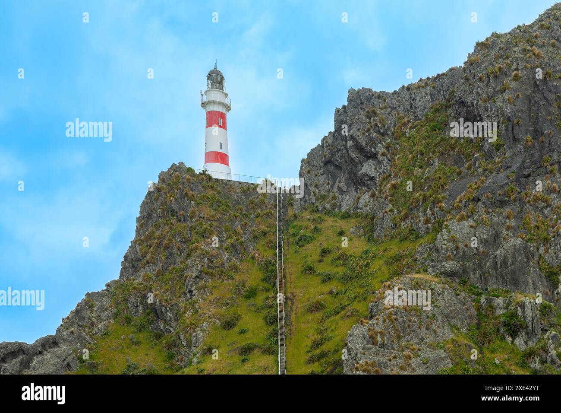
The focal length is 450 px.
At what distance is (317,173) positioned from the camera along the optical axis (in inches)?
2921

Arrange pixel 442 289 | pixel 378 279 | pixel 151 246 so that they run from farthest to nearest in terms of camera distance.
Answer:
pixel 151 246 → pixel 378 279 → pixel 442 289

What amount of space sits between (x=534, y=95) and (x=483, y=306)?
26946 millimetres

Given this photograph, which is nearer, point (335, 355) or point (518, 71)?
point (335, 355)

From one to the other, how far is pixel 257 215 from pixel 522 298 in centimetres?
4039

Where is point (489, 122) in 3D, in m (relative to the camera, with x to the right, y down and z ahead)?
(23.92, -9.55, 50.94)

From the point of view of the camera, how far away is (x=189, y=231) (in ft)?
196

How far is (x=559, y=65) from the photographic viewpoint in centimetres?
5162

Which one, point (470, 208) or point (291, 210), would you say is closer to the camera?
point (470, 208)

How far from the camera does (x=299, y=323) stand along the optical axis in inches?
1779

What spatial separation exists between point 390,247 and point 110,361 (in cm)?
3217

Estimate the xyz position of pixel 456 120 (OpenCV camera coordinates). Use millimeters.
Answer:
(22535, -10977, 57062)

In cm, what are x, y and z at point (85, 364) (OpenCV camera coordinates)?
(-1932, 1561, 4406)

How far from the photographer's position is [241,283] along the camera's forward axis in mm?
54156

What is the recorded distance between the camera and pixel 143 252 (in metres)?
60.1

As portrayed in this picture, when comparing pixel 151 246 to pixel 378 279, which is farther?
pixel 151 246

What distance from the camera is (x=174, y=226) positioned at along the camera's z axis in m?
60.4

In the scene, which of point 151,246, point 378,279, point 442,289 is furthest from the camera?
point 151,246

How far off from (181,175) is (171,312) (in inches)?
950

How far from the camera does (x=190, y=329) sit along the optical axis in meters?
47.0

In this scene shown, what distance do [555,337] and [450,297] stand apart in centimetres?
807

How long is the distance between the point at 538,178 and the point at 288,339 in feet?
93.9

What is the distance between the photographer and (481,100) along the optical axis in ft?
173
